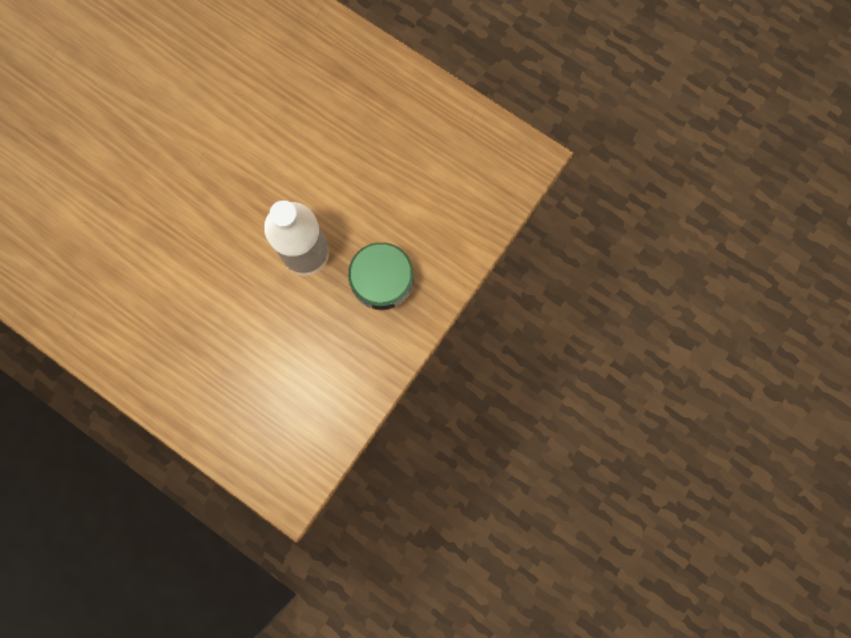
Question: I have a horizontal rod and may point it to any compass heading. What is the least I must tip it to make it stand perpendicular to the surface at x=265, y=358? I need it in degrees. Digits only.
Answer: 90

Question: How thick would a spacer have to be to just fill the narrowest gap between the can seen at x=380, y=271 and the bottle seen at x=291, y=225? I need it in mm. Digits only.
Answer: 35

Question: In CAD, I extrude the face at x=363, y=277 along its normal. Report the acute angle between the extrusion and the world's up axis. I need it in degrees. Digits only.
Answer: 0

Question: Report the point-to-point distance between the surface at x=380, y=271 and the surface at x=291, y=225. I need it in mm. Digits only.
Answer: 154

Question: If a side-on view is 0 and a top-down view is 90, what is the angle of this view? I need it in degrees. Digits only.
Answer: 79

